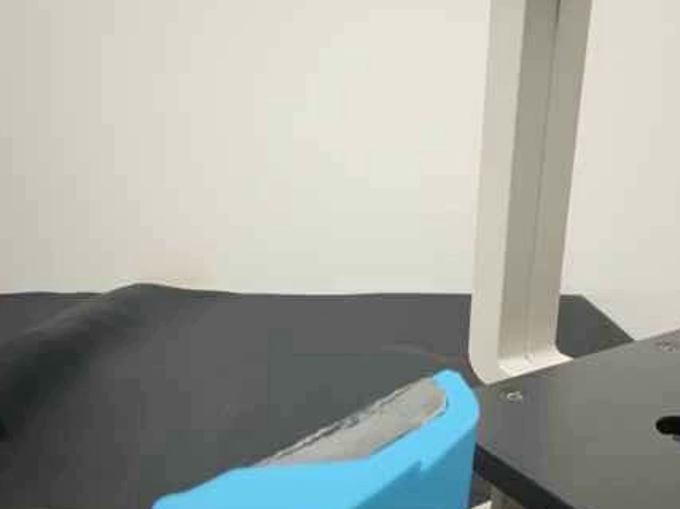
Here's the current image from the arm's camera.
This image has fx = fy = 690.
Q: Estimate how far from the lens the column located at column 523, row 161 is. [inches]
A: 12 in
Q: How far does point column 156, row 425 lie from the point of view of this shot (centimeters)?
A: 64 cm
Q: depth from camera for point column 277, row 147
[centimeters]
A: 88 cm
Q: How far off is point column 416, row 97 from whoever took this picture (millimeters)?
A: 834 mm
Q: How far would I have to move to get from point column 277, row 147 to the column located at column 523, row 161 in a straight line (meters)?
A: 0.60 m
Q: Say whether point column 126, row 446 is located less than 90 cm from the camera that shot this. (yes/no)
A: yes
